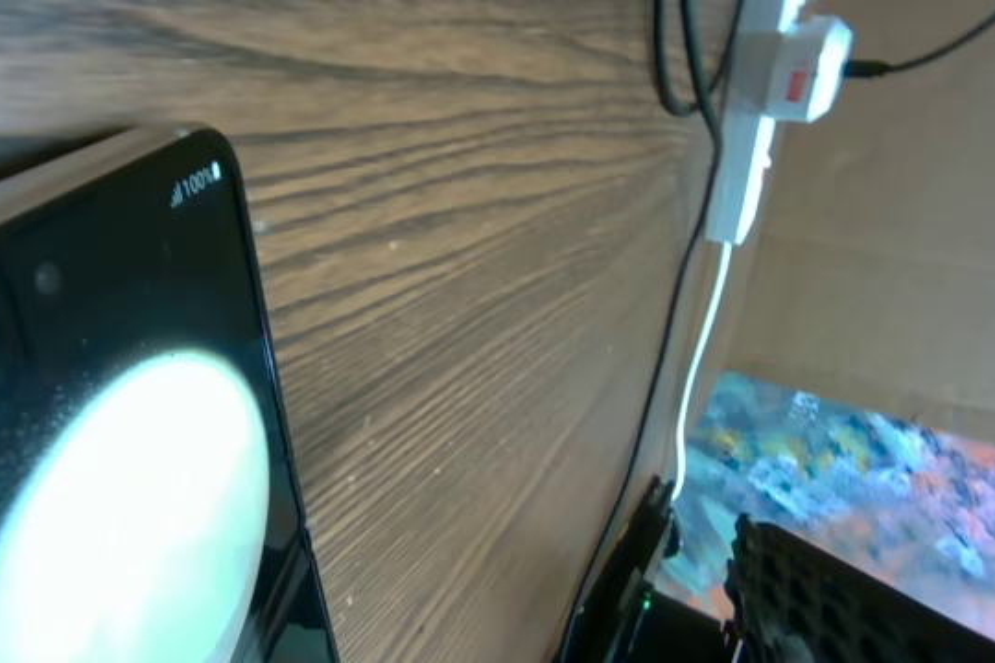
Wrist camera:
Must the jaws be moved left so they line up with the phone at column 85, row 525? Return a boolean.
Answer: true
